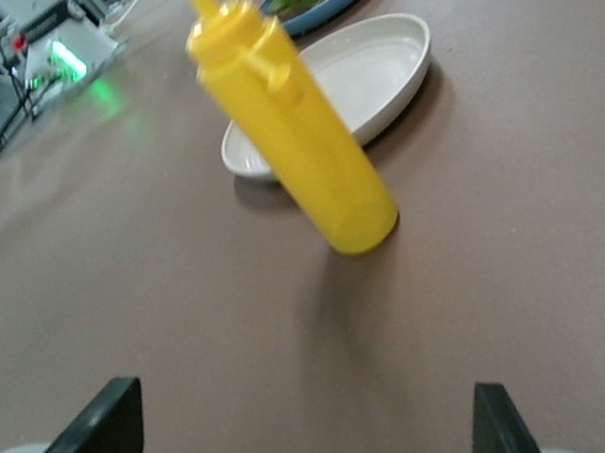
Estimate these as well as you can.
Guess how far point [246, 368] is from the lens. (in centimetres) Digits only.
32.2
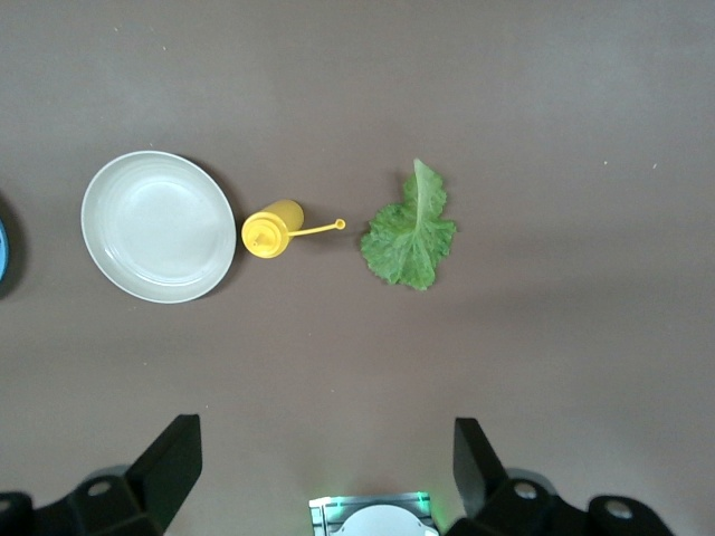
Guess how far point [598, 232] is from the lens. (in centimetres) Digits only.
58.3
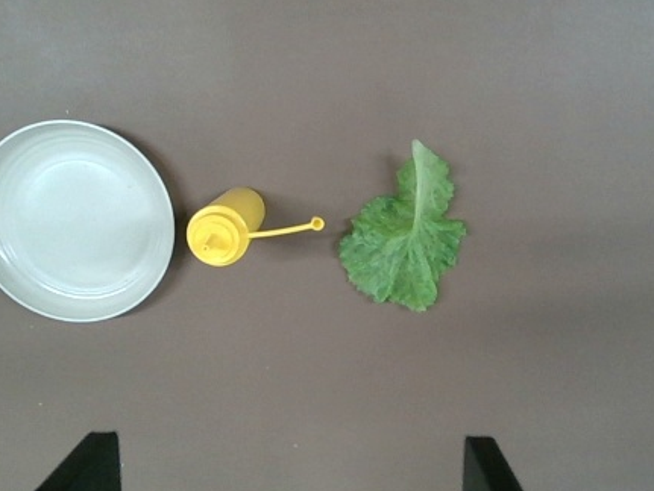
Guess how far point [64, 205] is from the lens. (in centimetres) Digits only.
58.2
